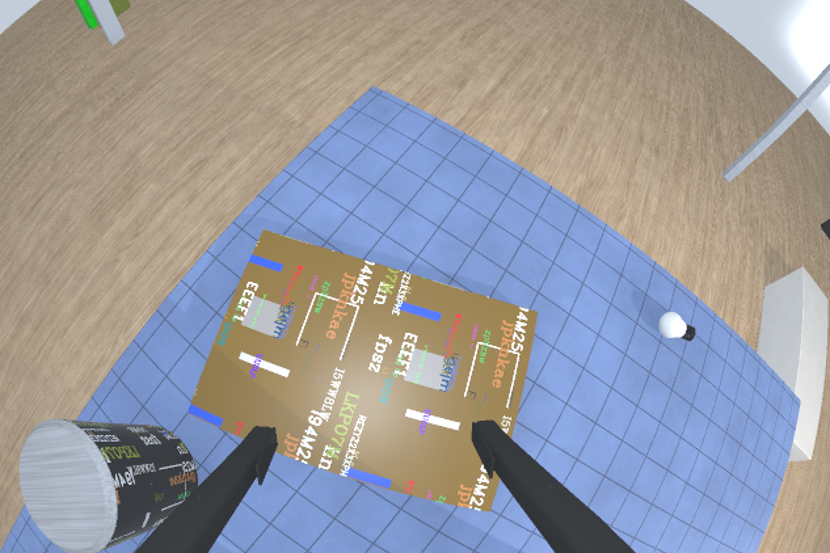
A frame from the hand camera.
**How far does the bulb sit from the gripper fingertips (millimeters)? A rough figure will do. Reply in plain English.**
Around 275 mm, I'd say.

**How far must the end effector travel sideways and vertically to aim directly at the can (millimeters)? A rough figure will do. Reply in plain English.**
Move 127 mm left and 25 mm down to align with the can.

**On which side, left or right, of the fingers is the surface at column 151, row 417? Reply in plain English.**
Going by the photo, left.

**Give me the in-plane correction for aiming the gripper at the surface at column 453, row 531. Report lengths in millimeters. A rough figure will do. Reply in plain English.**
Shift it 55 mm right and 115 mm down.

**What's the approach distance from the fingertips to the book (millimeters)? A rough figure will do. Reply in plain English.**
Roughly 89 mm.

